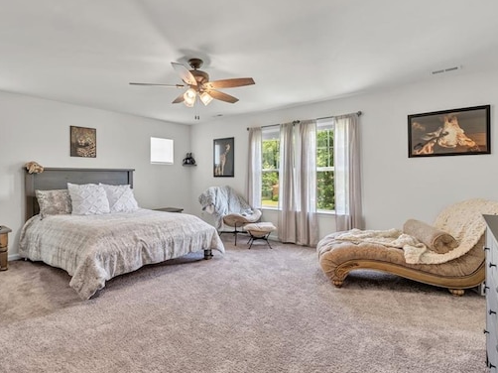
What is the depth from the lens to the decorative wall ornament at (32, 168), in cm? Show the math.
Edges: (24, 168), (43, 167)
Physical span across the view ≈ 28.4 cm
Span in the image = √((43 - 24)² + (168 - 167)²) = 19 px
Focal length ≈ 290 px
Distance = focal length · physical span / span in the image = 290 · 28.4 / 19 = 433.5 cm
